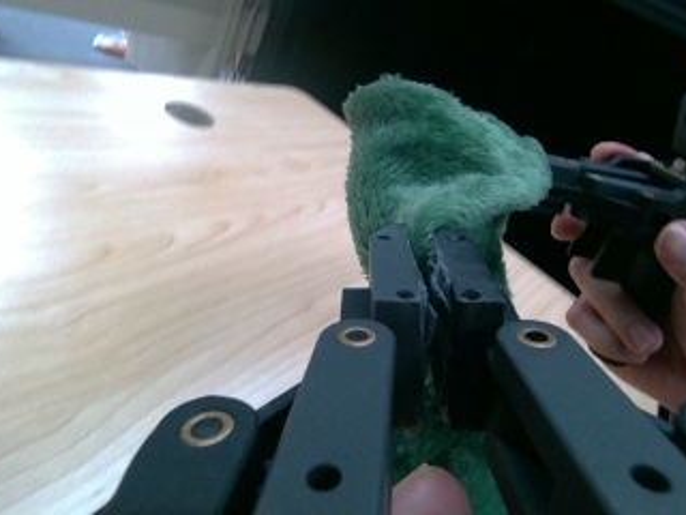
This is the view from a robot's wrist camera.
I'm trying to figure out if the surface at <41, 335> or the surface at <170, 187> is closer to the camera. Which?
a: the surface at <41, 335> b: the surface at <170, 187>
a
Which one is farther, camera-wise: the surface at <380, 95> or the surface at <586, 217>?
a: the surface at <380, 95> b: the surface at <586, 217>
b
Can you tell how far the surface at <234, 164> is from the camera?
a: 17.3 inches b: 12.3 inches c: 8.7 inches d: 6.2 inches
a
Which is the more distant of the surface at <269, 110> and the surface at <648, 370>?
a: the surface at <648, 370> b: the surface at <269, 110>
b
In the actual world, the surface at <648, 370> is how far from the surface at <234, 164>?
a: 4.5 inches b: 6.6 inches c: 9.7 inches d: 14.3 inches
d
